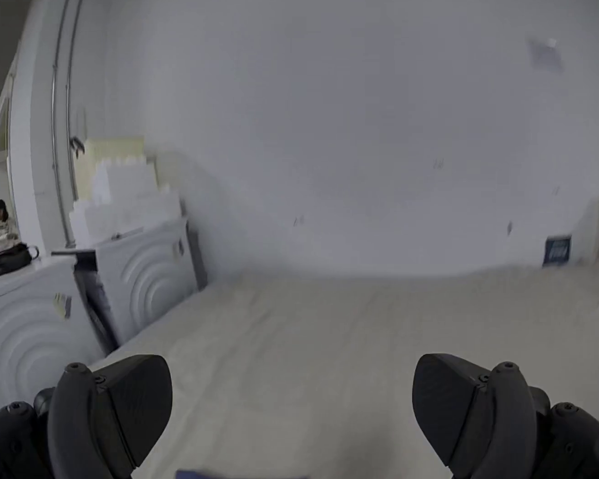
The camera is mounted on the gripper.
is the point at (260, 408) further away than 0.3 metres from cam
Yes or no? yes
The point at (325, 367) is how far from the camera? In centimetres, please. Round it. 59 centimetres
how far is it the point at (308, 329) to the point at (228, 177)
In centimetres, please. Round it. 86 centimetres
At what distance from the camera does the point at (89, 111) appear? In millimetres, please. 1310 millimetres
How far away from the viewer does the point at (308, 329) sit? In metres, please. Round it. 0.77 metres
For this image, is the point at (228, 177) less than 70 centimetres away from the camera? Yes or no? no
